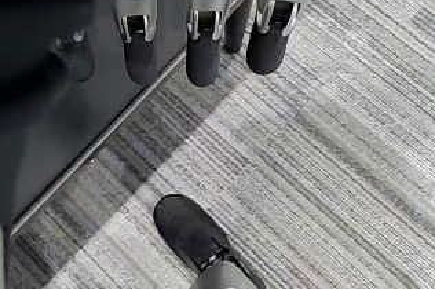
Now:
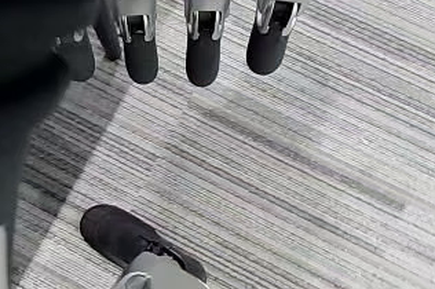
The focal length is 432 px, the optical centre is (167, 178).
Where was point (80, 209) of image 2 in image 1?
[158, 193]
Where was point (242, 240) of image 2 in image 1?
[315, 273]
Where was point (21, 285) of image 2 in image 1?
[84, 251]
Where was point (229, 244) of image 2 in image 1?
[299, 273]
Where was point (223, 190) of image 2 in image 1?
[309, 216]
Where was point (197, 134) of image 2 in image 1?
[297, 150]
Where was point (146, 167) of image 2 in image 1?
[234, 169]
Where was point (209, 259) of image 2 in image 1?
[275, 282]
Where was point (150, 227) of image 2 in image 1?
[223, 232]
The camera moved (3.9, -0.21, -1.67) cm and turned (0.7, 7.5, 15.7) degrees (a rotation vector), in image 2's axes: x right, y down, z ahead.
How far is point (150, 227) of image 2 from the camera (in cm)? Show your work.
Same point in image 1: (223, 232)
Lens distortion: small
With the camera's turn undone = (223, 232) rotated by (-0.7, -7.5, -15.7) degrees = (180, 227)
Disparity in x = 180 - 150 = 30 px
Pixels from centre = 180 - 167 = 13 px
Depth = (focal length * move right - pixels from centre * move ahead) / disparity = (432 * 3.9 - 13 * (-1.67)) / 30 = (1684.8 - (-21.71)) / 30 = 1706.51 / 30 = 56.9 cm
